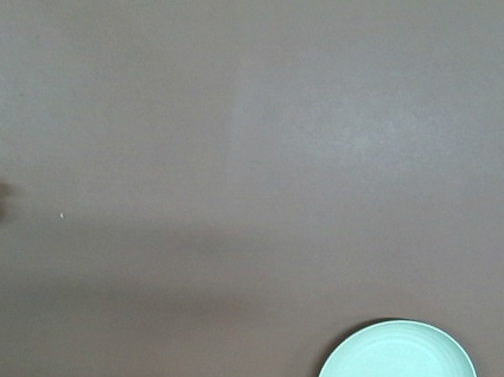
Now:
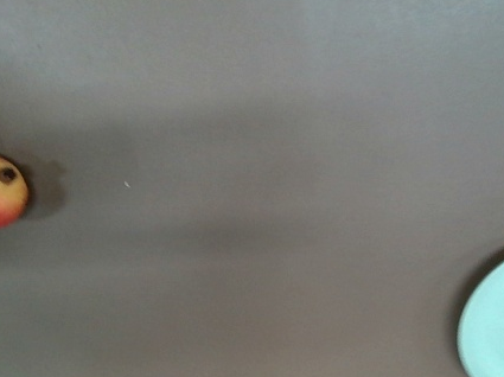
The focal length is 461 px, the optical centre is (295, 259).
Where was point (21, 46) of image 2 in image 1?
[6, 92]
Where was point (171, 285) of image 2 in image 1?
[76, 310]
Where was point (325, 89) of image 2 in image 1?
[238, 175]
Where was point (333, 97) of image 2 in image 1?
[243, 183]
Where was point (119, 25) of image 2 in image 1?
[91, 95]
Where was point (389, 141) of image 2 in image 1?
[280, 224]
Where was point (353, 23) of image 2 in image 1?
[266, 134]
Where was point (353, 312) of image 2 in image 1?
[231, 361]
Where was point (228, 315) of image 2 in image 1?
[121, 347]
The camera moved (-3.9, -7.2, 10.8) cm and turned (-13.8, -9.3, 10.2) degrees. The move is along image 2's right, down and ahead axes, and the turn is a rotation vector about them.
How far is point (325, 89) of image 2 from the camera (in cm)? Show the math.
Match in image 1: (238, 175)
Lens distortion: small
Without the rotation = (238, 175) rotated by (13.8, 9.3, -10.2) degrees = (286, 60)
Parallax in x = 286 - 325 = -39 px
Pixels from centre = 286 - 295 = -9 px
Depth = (focal length * move right - pixels from centre * move ahead) / parallax = (461 * (-3.9) - (-9) * 10.8) / (-39) = (-1797.9 - (-97.2)) / (-39) = -1700.7 / (-39) = 43.6 cm
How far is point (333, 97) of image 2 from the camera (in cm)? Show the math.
Match in image 1: (243, 183)
Lens distortion: small
Without the rotation = (243, 183) rotated by (13.8, 9.3, -10.2) degrees = (293, 68)
Parallax in x = 293 - 333 = -40 px
Pixels from centre = 293 - 295 = -2 px
Depth = (focal length * move right - pixels from centre * move ahead) / parallax = (461 * (-3.9) - (-2) * 10.8) / (-40) = (-1797.9 - (-21.6)) / (-40) = -1776.3 / (-40) = 44.4 cm
